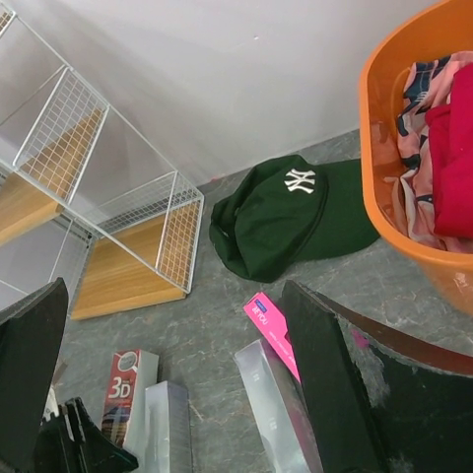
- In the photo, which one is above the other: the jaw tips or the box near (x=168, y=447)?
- In the photo, the jaw tips are above the box near (x=168, y=447).
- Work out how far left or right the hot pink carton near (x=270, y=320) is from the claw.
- Looks like 10.8 cm right.
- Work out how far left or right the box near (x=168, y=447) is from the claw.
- Looks like 1.0 cm left.
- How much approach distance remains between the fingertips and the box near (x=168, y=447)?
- Close to 2.0 cm.
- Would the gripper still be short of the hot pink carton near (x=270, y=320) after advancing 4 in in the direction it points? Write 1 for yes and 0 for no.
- 1
